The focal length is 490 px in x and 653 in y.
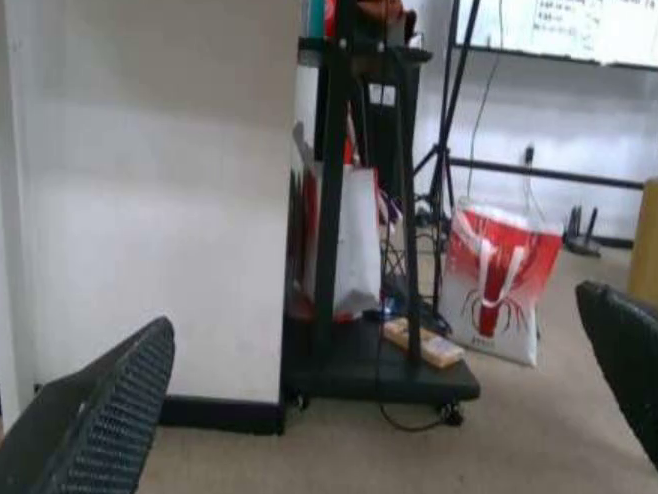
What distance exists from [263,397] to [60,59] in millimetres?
541

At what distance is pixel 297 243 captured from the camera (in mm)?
1151

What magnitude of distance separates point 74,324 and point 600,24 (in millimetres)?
2749

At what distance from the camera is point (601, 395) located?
1.25m

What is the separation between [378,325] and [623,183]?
2.36 m

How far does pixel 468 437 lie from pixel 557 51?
2.13 meters

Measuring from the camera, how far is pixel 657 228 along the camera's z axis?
1941 millimetres

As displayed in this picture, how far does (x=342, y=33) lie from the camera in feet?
3.04

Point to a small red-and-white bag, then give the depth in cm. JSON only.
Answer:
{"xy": [496, 292], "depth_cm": 132.4}

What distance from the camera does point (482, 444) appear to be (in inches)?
38.27

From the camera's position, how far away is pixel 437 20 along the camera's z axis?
8.829 feet

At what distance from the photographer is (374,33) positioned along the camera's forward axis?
950mm

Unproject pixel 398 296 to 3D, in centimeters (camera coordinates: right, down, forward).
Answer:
(19.6, 10.8, 137.2)

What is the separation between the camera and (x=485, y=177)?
2900 mm

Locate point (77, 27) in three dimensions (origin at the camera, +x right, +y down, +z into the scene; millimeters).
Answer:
(-390, -255, 763)

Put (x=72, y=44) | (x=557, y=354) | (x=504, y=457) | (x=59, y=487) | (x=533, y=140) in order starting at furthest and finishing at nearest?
(x=533, y=140) → (x=557, y=354) → (x=504, y=457) → (x=72, y=44) → (x=59, y=487)

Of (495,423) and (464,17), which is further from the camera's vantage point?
(464,17)

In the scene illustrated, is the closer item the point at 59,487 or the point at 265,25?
the point at 59,487
